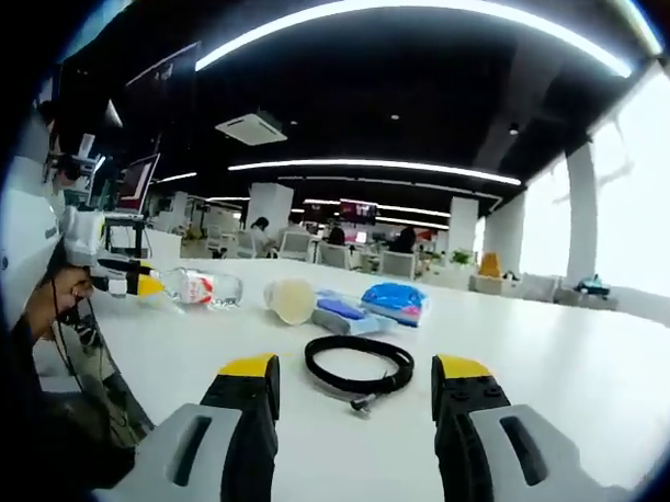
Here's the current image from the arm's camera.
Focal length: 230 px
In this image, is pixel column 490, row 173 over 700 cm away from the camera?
Nope.

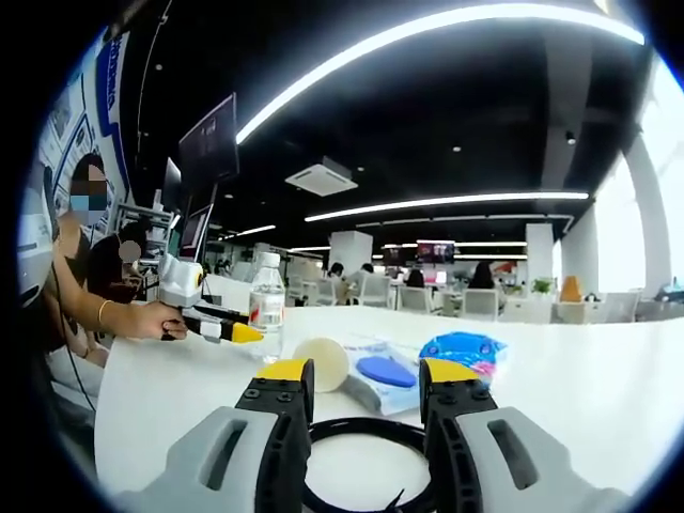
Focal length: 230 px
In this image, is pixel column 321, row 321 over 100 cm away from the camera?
Nope.

